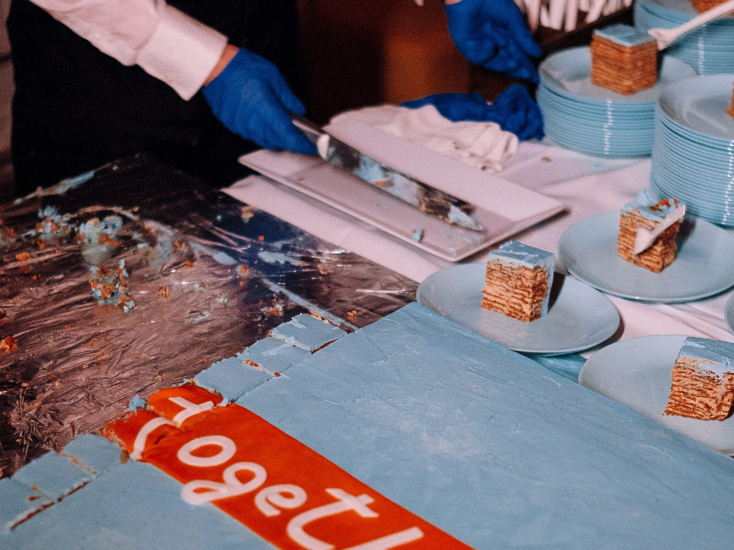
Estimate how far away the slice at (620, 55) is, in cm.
155.5
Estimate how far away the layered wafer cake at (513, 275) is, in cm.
118.3
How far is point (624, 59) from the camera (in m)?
1.531
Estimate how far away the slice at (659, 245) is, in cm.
130.4
